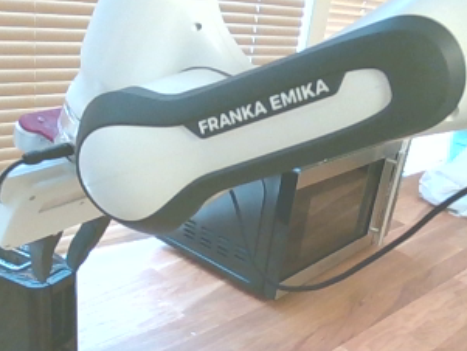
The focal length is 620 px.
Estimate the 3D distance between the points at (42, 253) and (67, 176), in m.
0.119
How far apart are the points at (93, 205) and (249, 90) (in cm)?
29.1
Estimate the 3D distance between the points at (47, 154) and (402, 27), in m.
0.314
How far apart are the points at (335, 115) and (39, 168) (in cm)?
28.4
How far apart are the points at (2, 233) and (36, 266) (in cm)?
11.8
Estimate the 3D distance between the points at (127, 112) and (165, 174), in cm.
4.5
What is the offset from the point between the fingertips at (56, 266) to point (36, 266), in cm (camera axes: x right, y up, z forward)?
-0.9, 0.2, -3.6
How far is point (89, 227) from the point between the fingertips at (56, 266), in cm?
6.1
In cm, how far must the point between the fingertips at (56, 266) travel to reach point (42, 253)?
6.2
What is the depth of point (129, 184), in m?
0.392
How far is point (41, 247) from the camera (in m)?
0.607
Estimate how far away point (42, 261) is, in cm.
61.9
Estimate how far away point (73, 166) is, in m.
0.536
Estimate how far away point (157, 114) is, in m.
0.378
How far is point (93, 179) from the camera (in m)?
0.404
